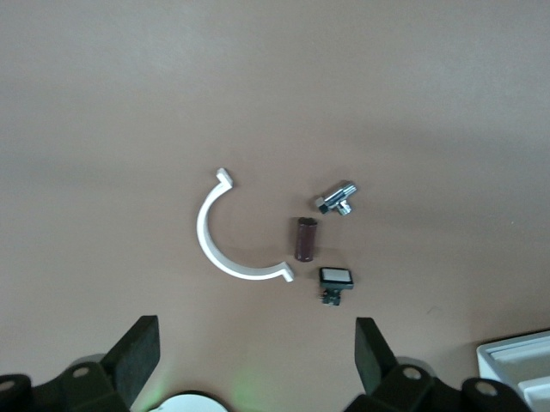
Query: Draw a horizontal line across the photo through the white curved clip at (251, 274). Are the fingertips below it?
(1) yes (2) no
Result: (1)
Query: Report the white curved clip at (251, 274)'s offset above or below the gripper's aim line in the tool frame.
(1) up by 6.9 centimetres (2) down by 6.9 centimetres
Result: (2)
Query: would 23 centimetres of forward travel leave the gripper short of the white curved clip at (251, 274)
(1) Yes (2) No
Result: (1)
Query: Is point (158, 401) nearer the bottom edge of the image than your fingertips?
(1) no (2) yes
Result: (2)
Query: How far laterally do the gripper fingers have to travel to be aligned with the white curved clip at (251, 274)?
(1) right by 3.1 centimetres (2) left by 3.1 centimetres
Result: (2)
